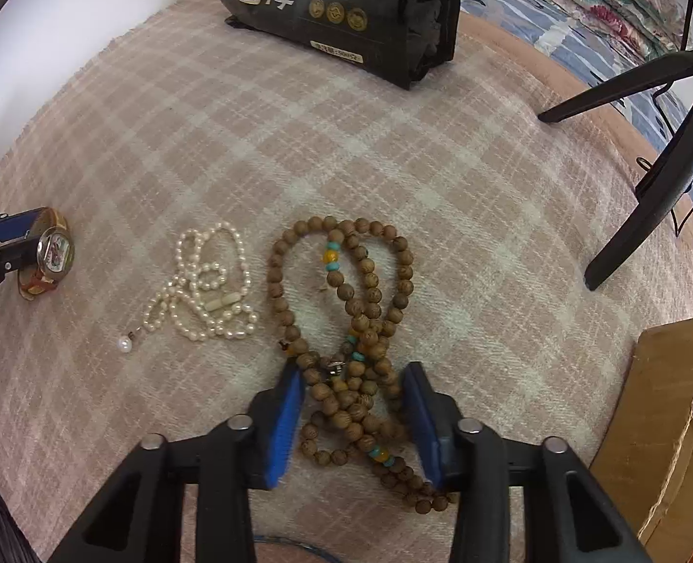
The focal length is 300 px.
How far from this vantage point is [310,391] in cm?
11.1

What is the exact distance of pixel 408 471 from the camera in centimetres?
10.0

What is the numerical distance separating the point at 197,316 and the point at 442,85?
0.208 meters

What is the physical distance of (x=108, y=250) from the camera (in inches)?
5.13

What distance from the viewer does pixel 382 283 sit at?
12.7 centimetres

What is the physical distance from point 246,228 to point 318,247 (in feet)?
0.119

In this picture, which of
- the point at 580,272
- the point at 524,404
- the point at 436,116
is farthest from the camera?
the point at 436,116

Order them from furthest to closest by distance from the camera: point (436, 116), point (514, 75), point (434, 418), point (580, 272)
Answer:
point (514, 75) > point (436, 116) > point (580, 272) > point (434, 418)

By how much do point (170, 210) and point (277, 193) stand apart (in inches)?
2.36

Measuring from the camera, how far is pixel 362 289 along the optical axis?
12.5 centimetres

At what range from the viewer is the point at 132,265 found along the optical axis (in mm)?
128

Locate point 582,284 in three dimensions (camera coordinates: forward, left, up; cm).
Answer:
(13.1, -13.2, -0.1)

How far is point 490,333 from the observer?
12.1cm

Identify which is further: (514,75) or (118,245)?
(514,75)

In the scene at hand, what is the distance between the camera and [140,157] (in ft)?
0.487

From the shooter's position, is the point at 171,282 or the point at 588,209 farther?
the point at 588,209

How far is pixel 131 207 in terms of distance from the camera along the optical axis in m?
0.138

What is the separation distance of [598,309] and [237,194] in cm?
20.7

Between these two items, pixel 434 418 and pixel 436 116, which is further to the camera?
pixel 436 116

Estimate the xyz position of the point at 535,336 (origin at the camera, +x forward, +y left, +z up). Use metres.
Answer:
(0.121, -0.090, -0.026)

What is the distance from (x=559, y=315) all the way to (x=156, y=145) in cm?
25.5

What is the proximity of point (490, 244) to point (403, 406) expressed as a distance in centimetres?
8.6

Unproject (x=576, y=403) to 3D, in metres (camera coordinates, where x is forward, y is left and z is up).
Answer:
(0.110, -0.117, -0.061)
